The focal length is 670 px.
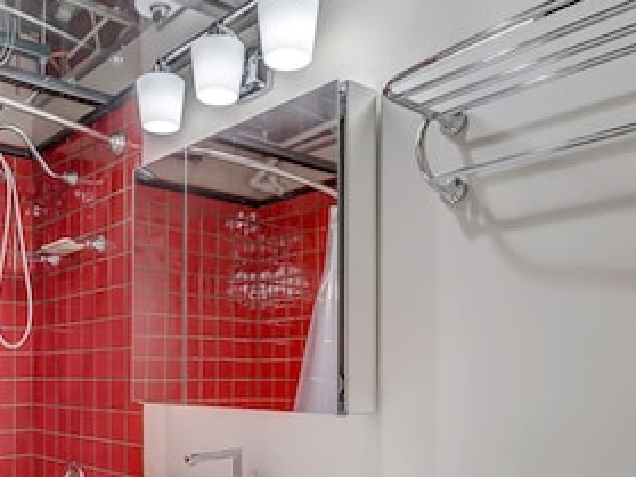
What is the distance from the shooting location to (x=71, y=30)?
7.20 feet

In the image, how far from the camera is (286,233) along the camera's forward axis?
66.9 inches

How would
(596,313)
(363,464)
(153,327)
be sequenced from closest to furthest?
(596,313)
(363,464)
(153,327)

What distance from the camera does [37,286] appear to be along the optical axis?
267 cm

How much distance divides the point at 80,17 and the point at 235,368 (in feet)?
3.99

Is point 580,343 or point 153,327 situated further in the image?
point 153,327

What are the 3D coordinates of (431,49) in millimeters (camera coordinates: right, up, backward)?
(222, 383, -1529)

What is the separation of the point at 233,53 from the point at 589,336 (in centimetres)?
109

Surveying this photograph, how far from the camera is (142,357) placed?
203 cm

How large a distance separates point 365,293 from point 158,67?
1047 mm

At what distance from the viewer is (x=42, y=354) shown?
8.54 feet

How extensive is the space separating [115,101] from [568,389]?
1769 millimetres

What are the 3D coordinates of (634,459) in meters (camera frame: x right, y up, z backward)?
(0.50, -0.36, -1.14)

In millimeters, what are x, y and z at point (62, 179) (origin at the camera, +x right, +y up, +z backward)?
(-1008, 233, -2575)

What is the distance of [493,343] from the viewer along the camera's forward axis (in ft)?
4.38

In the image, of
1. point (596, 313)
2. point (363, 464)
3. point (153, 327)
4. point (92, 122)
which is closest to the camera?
point (596, 313)

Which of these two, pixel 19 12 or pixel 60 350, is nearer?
pixel 19 12

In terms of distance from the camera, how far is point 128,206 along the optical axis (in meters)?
2.25

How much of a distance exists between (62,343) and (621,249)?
199 cm

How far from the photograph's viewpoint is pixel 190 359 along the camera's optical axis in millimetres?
1904

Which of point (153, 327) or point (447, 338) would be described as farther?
point (153, 327)

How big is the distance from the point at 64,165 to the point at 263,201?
122 centimetres

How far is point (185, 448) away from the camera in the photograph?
197 centimetres
